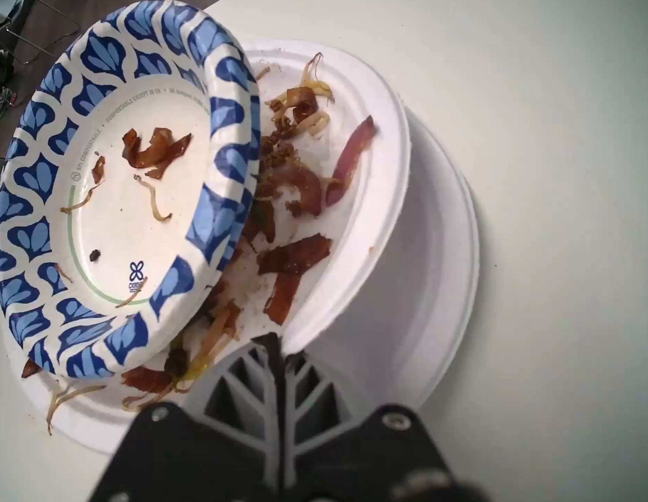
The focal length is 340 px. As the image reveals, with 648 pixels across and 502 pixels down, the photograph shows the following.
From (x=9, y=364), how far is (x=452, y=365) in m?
0.301

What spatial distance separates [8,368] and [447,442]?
0.298 metres

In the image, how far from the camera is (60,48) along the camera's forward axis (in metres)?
1.856

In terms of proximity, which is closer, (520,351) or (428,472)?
(428,472)

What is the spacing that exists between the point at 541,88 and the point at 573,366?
17.3 centimetres

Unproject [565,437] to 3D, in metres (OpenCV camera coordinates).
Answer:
(0.114, 0.085, 0.143)

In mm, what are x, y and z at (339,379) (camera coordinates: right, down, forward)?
(5, 35, 91)

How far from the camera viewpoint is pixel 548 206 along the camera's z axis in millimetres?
185

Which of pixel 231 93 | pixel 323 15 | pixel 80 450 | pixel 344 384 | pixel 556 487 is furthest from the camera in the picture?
pixel 323 15

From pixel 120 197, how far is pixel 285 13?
0.754 feet

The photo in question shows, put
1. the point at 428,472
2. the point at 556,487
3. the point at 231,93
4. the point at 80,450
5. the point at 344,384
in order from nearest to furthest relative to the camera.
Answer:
the point at 428,472, the point at 344,384, the point at 231,93, the point at 556,487, the point at 80,450

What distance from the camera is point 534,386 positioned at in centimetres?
15.4

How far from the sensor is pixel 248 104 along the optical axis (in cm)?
11.2

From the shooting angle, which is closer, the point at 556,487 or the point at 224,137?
the point at 224,137

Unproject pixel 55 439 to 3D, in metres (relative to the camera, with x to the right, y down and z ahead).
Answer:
(-0.171, 0.124, 0.175)

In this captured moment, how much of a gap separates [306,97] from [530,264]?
0.462 ft

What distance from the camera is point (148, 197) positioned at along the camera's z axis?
0.175 meters

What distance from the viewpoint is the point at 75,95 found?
170 millimetres

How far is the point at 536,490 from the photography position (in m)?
0.136

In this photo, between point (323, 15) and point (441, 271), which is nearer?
point (441, 271)

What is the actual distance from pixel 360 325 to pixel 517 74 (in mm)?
203

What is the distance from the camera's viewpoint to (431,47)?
0.792 feet

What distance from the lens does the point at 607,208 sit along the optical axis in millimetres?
178
